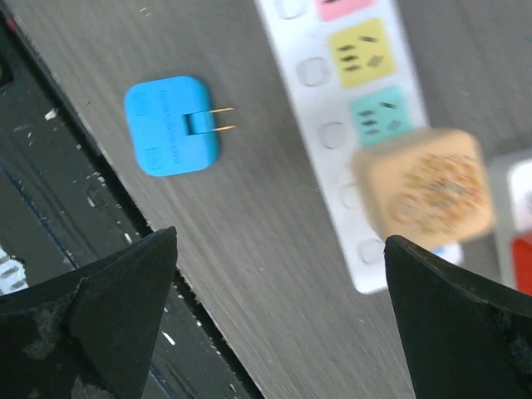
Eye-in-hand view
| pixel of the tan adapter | (427, 184) |
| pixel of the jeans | not visible |
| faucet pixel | not found |
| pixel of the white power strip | (347, 125) |
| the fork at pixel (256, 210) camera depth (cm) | not visible |
